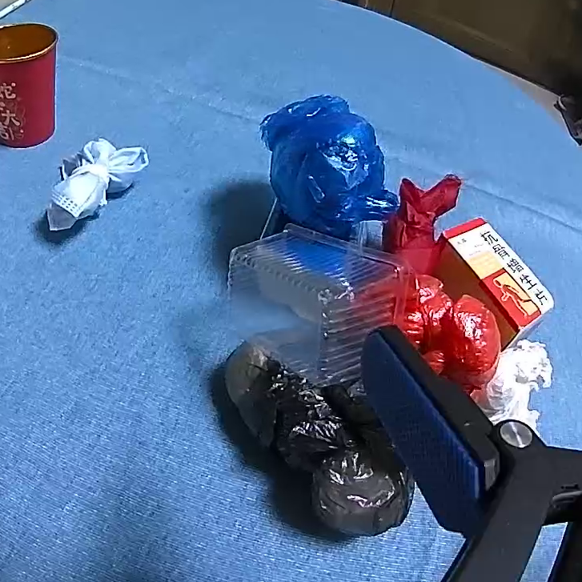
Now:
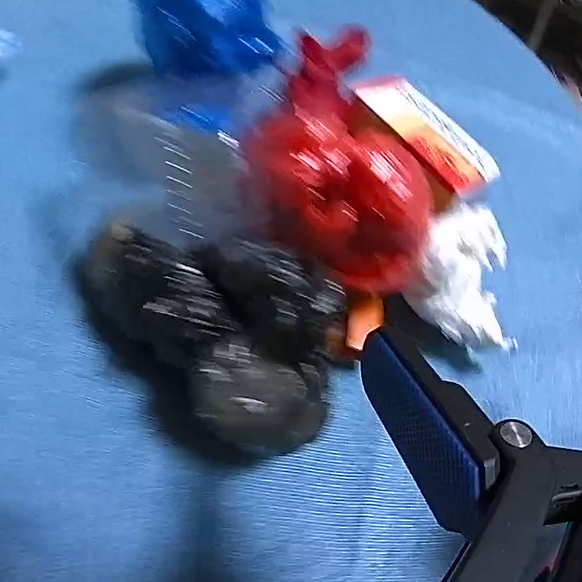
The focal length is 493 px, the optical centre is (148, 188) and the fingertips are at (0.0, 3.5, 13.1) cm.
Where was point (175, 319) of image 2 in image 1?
[309, 437]
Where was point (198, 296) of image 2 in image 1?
[326, 420]
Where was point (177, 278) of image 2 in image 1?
[310, 406]
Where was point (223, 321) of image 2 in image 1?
[342, 438]
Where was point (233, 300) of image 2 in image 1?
[349, 422]
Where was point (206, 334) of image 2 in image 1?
[330, 448]
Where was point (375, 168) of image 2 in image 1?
[463, 327]
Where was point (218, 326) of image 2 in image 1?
[339, 442]
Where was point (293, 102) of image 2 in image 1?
[400, 250]
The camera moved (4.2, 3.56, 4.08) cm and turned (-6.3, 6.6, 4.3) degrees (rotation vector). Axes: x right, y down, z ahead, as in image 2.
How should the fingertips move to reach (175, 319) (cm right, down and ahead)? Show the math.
Same point in image 1: (309, 437)
Lens distortion: too large to triangulate
Estimated depth ≈ 14.8 cm
Right of the camera = (x - centre x) × depth / focal length = (175 - 148) × 14.8 / 493 = 0.8 cm
Down from the camera = (y - centre y) × depth / focal length = (319 - 188) × 14.8 / 493 = 3.9 cm
From the fingertips = (right, down, depth) - fingertips = (0.8, 3.9, 14.8) - (0.0, 3.5, 13.1) = (0.8, 0.4, 1.7) cm
Between the fingers? no
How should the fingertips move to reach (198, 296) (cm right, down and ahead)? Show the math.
Same point in image 1: (326, 420)
Lens distortion: too large to triangulate
Estimated depth ≈ 15.0 cm
Right of the camera = (x - centre x) × depth / focal length = (198 - 148) × 15.0 / 493 = 1.5 cm
Down from the camera = (y - centre y) × depth / focal length = (296 - 188) × 15.0 / 493 = 3.3 cm
From the fingertips = (right, down, depth) - fingertips = (1.5, 3.3, 15.0) - (0.0, 3.5, 13.1) = (1.5, -0.2, 1.9) cm
Between the fingers? no
